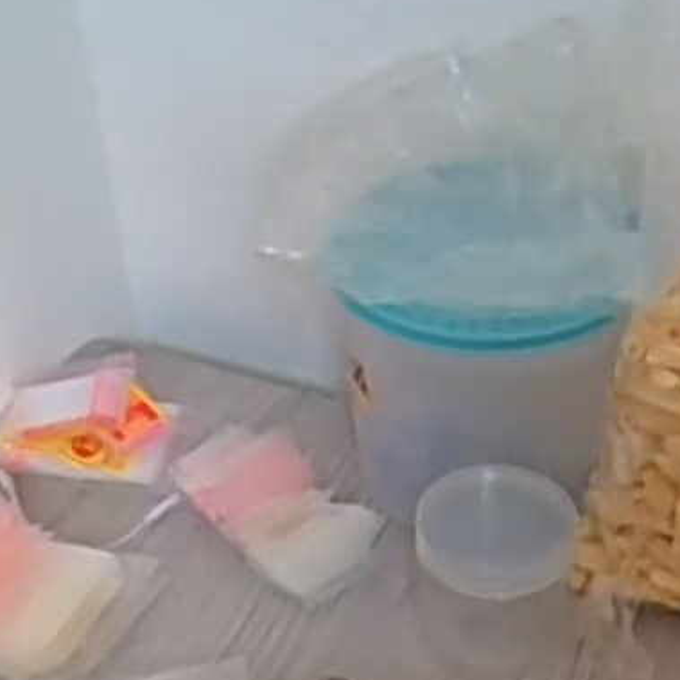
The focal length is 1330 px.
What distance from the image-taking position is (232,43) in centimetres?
99.0

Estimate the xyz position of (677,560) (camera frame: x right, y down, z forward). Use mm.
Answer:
(209, 137, 821)

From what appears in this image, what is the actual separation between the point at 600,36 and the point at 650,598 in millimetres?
349

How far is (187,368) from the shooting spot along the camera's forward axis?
42.99 inches

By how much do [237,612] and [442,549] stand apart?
0.15 metres

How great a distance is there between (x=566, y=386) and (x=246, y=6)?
35.2cm

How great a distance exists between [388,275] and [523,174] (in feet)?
0.54

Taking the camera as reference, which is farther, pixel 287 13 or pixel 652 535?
pixel 287 13

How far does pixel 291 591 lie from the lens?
0.88m

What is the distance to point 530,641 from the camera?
850 millimetres

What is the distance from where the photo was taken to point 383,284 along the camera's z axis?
82.1cm

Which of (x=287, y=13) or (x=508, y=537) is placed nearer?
(x=508, y=537)

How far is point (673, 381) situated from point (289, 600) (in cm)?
29.0

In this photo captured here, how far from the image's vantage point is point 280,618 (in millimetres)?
866

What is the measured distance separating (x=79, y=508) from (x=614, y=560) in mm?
387

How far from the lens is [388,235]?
33.28 inches

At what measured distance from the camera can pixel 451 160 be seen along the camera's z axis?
0.95 metres

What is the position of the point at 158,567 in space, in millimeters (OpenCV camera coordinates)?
(-121, 152, 874)

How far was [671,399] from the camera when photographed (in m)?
0.77

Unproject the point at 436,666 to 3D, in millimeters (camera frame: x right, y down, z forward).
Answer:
(62, 208, 833)
